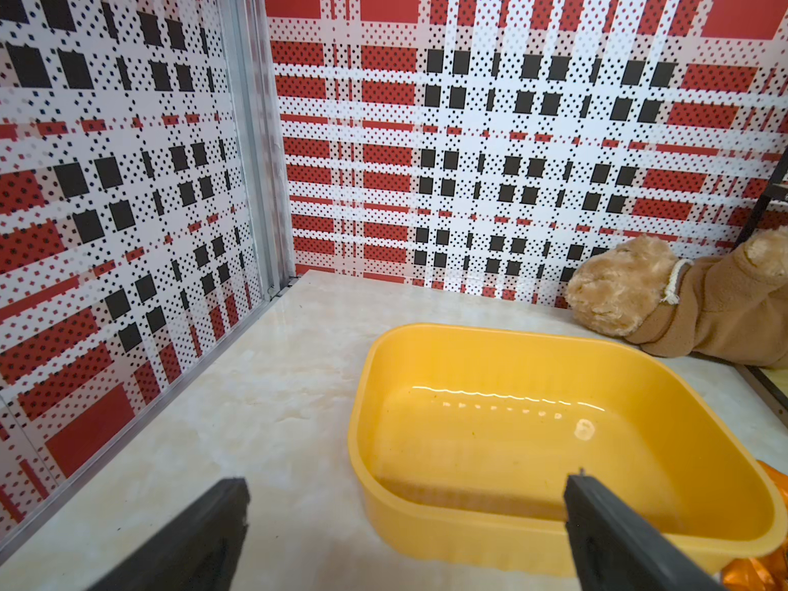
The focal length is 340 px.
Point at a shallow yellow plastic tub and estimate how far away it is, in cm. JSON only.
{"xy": [485, 413], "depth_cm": 31.2}
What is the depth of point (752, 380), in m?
0.362
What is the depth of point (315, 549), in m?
0.212
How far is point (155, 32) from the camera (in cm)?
30.6
